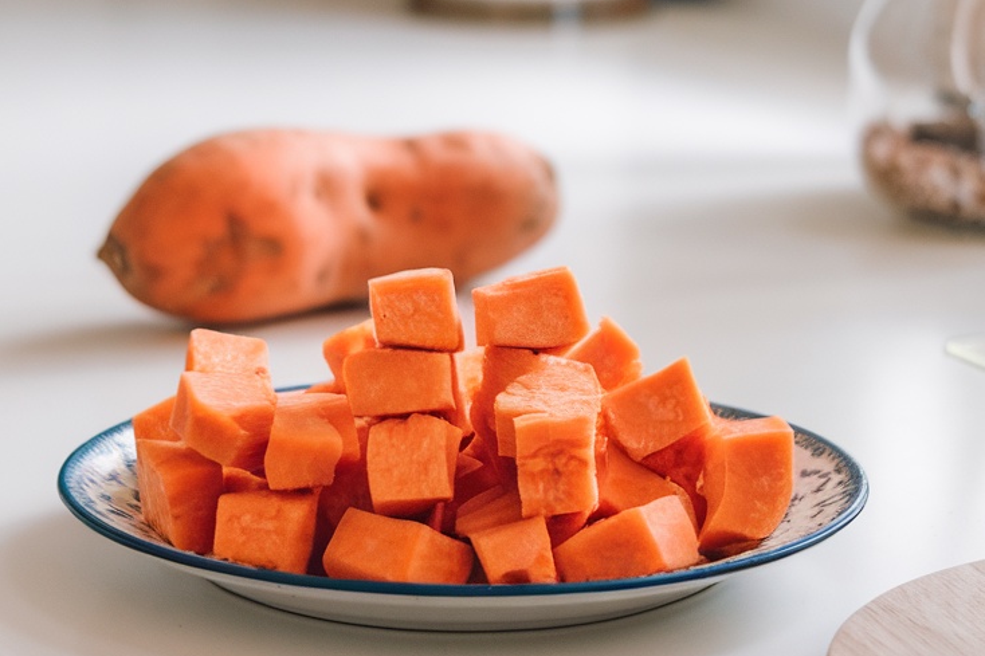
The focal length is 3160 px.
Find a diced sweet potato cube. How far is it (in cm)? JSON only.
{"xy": [395, 552], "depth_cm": 90.4}
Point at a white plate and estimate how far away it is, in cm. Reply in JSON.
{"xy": [462, 609], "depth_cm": 90.2}
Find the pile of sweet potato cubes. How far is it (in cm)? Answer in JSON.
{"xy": [456, 450], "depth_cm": 93.0}
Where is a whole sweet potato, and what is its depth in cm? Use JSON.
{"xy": [322, 217], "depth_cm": 121.6}
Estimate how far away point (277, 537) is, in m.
0.913
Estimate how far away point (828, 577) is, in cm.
97.5
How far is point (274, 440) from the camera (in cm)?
91.8
